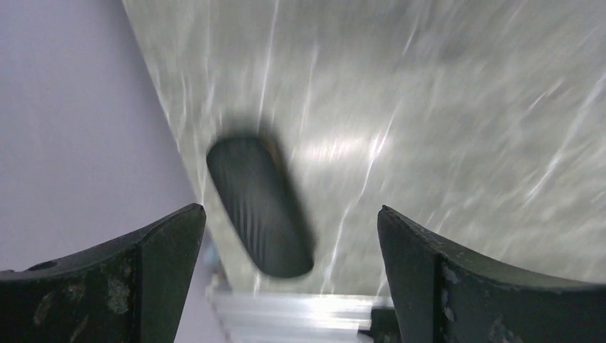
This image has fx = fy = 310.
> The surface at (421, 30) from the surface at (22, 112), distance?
Approximately 26.7 centimetres.
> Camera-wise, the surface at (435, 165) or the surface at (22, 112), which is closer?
The surface at (22, 112).
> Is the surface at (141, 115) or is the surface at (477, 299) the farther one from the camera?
The surface at (141, 115).
